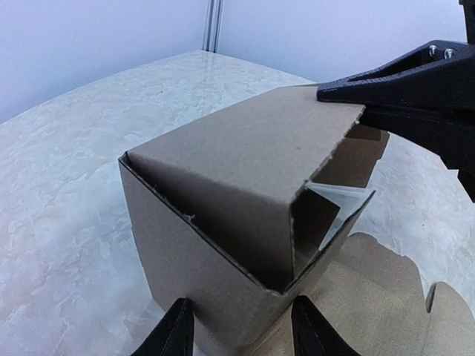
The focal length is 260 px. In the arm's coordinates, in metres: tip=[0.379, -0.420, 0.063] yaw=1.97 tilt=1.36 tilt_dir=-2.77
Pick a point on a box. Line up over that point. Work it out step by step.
Box: at (243, 213)
Where the gripper would land: (241, 308)
Offset right in the picture ≈ -0.006 m
Offset up in the picture ≈ -0.002 m
Picture right, in the arm's axes = (cos(yaw), sin(yaw)) = (cos(1.97), sin(1.97)) = (-0.389, 0.921)
Picture up, in the arm's axes = (-sin(yaw), cos(yaw)) = (-0.921, -0.389)
Move = offset right * picture right + offset up * picture up = -0.006 * (-0.389, 0.921) + (-0.002) * (-0.921, -0.389) = (0.004, -0.005) m
Target = tip + move = (0.379, -0.420) + (0.004, -0.005) = (0.383, -0.425) m
Distance to move = sqrt(0.004^2 + (-0.005)^2) = 0.006 m
Lined up before the move (within 0.02 m)? 0.006 < 0.02, so yes
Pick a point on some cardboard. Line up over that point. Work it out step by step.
Cardboard: at (368, 293)
Where the gripper would land: (241, 308)
Offset right in the picture ≈ 0.099 m
Offset up in the picture ≈ 0.031 m
Picture right, in the arm's axes = (cos(yaw), sin(yaw)) = (cos(1.97), sin(1.97)) = (-0.389, 0.921)
Picture up, in the arm's axes = (-sin(yaw), cos(yaw)) = (-0.921, -0.389)
Move = offset right * picture right + offset up * picture up = 0.099 * (-0.389, 0.921) + 0.031 * (-0.921, -0.389) = (-0.067, 0.079) m
Target = tip + move = (0.379, -0.420) + (-0.067, 0.079) = (0.312, -0.341) m
Distance to move = sqrt((-0.067)^2 + 0.079^2) = 0.104 m
Lined up before the move (within 0.02 m)? 0.104 >= 0.02, so no
